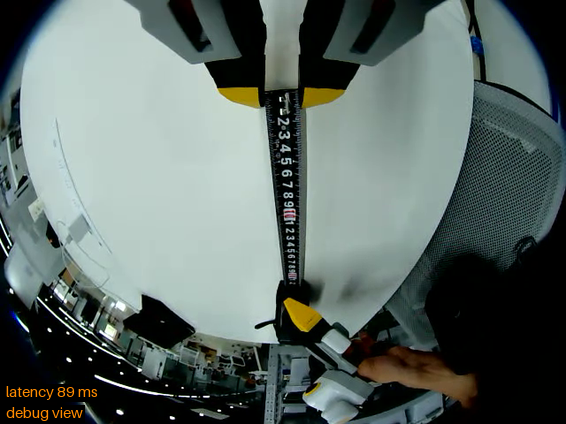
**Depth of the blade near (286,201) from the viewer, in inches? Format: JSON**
{"estimate_in": 6.1}

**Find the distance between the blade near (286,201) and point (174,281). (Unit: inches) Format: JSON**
{"estimate_in": 11.0}

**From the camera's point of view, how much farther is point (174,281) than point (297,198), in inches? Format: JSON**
{"estimate_in": 5.1}

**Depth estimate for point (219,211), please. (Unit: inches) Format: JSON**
{"estimate_in": 7.3}

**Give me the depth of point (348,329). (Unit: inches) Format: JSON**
{"estimate_in": 15.4}

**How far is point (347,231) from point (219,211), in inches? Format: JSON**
{"estimate_in": 5.4}

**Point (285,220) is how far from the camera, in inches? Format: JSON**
{"estimate_in": 6.7}

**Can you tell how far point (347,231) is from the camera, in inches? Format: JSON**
{"estimate_in": 7.5}

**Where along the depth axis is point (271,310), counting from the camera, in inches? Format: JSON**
{"estimate_in": 12.1}

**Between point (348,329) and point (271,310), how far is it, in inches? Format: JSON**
{"estimate_in": 10.2}

